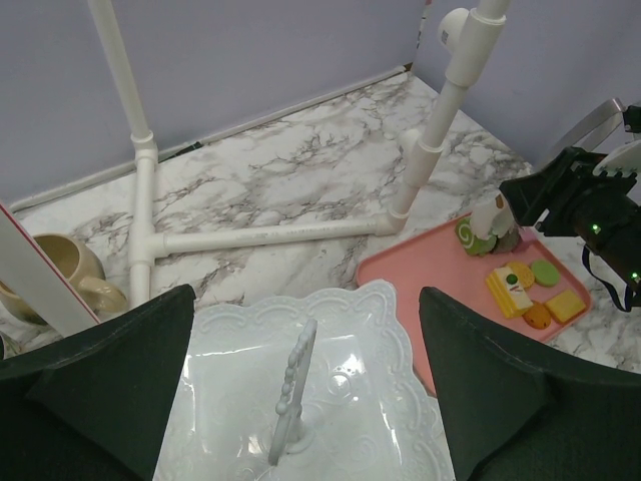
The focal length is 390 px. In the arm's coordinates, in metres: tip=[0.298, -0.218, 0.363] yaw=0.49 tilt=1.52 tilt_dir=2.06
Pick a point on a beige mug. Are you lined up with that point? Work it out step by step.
Beige mug: at (78, 265)
Spot straight below the gripper: (283, 454)
Offset right in the image ≈ -0.238 m
Offset up in the image ≈ 0.166 m
Image right, in the arm's axes = (cos(yaw), sin(yaw)) = (cos(0.49), sin(0.49)) = (0.882, 0.471)
Image up, in the arm's axes = (-sin(yaw), cos(yaw)) = (-0.471, 0.882)
Move = offset right × image right + offset up × image up = -0.238 × (0.882, 0.471) + 0.166 × (-0.471, 0.882) = (-0.288, 0.034) m
Target = tip + move = (0.298, -0.218) + (-0.288, 0.034) = (0.010, -0.184) m
Distance to move = √((-0.288)² + 0.034²) = 0.290 m
Lined up (within 0.02 m)? 0.290 ≥ 0.02, so no
